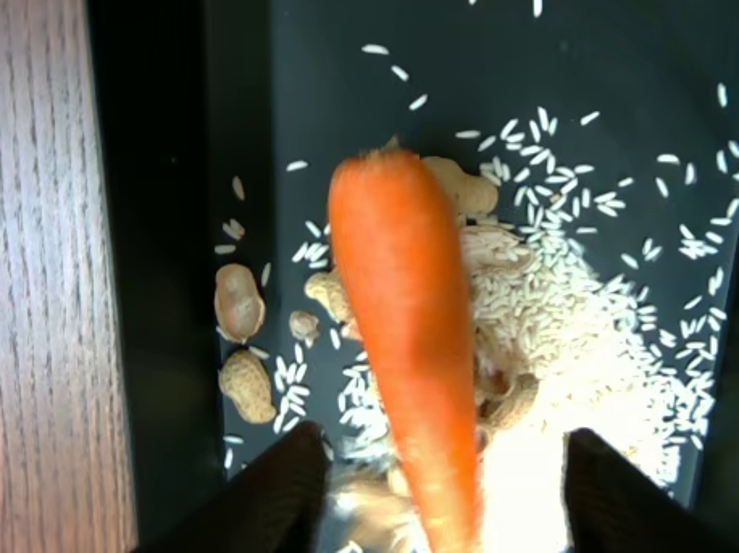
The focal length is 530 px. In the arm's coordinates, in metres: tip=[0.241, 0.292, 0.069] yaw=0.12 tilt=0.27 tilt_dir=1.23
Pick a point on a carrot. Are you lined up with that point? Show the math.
Carrot: pixel (392, 223)
Where the gripper would land: (424, 365)
Offset right in the picture ≈ -0.008 m
Offset up in the picture ≈ 0.036 m
Picture right, in the arm's axes = (cos(yaw), sin(yaw)) = (cos(0.12), sin(0.12)) = (0.993, 0.120)
Picture up, in the arm's axes = (-sin(yaw), cos(yaw)) = (-0.120, 0.993)
Move = offset right * picture right + offset up * picture up = -0.008 * (0.993, 0.120) + 0.036 * (-0.120, 0.993) = (-0.012, 0.035) m
Goal = tip + move = (0.241, 0.292) + (-0.012, 0.035) = (0.229, 0.327) m
Length of the move = sqrt((-0.012)^2 + 0.035^2) = 0.037 m
Lined up (within 0.02 m)? 0.037 >= 0.02, so no
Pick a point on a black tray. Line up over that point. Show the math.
Black tray: pixel (236, 71)
Where the gripper would land: (424, 365)
Offset right in the picture ≈ -0.050 m
Offset up in the picture ≈ 0.073 m
Picture right, in the arm's axes = (cos(yaw), sin(yaw)) = (cos(0.12), sin(0.12)) = (0.993, 0.120)
Picture up, in the arm's axes = (-sin(yaw), cos(yaw)) = (-0.120, 0.993)
Move = offset right * picture right + offset up * picture up = -0.050 * (0.993, 0.120) + 0.073 * (-0.120, 0.993) = (-0.058, 0.066) m
Goal = tip + move = (0.241, 0.292) + (-0.058, 0.066) = (0.183, 0.358) m
Length of the move = sqrt((-0.058)^2 + 0.066^2) = 0.088 m
Already lined up (within 0.02 m)? 0.088 >= 0.02, so no
